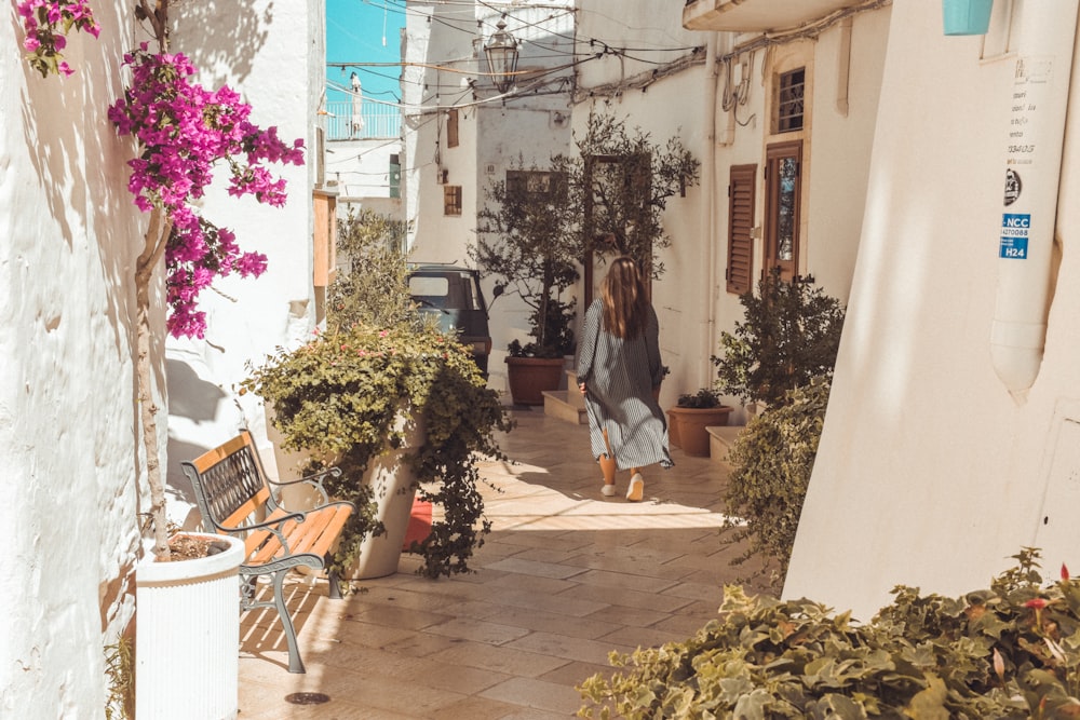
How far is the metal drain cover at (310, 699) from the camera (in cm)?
514.5
